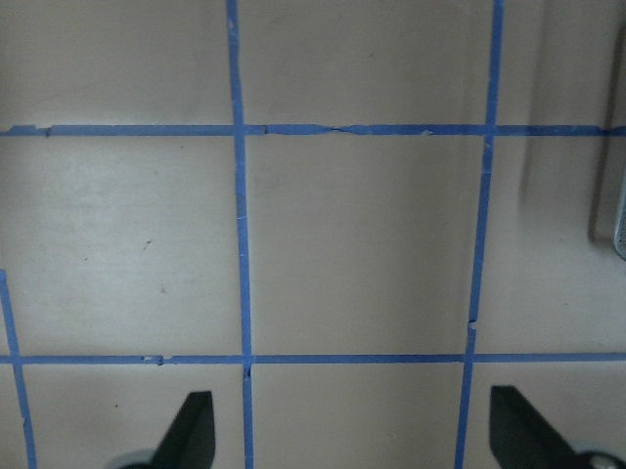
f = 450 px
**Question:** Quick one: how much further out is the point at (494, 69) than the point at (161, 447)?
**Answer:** 12.0 inches.

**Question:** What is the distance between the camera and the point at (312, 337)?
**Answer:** 19.0 inches.

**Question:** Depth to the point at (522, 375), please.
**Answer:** 19.6 inches.

